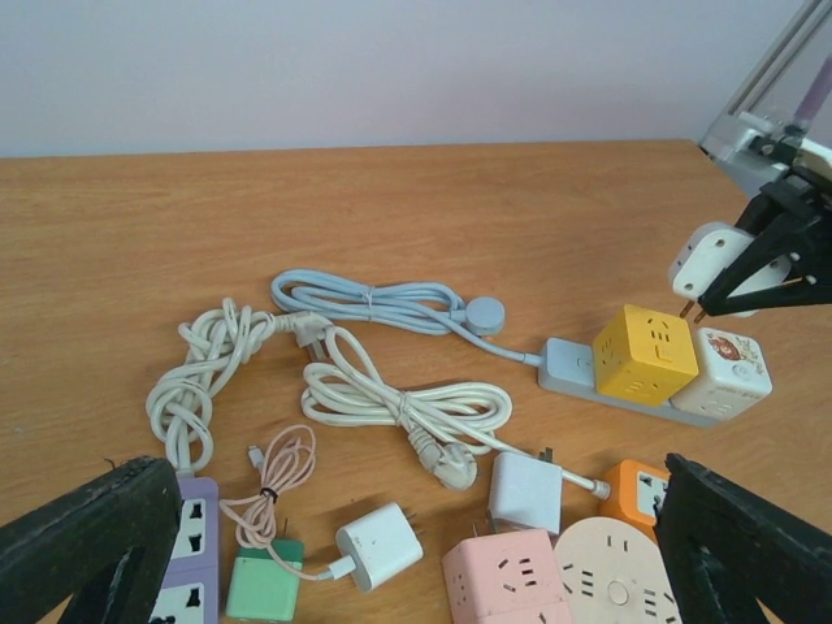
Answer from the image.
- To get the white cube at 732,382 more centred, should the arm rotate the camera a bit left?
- No
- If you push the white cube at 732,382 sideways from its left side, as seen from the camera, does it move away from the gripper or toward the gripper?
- Away from the gripper
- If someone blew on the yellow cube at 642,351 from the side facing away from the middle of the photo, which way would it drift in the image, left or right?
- Left
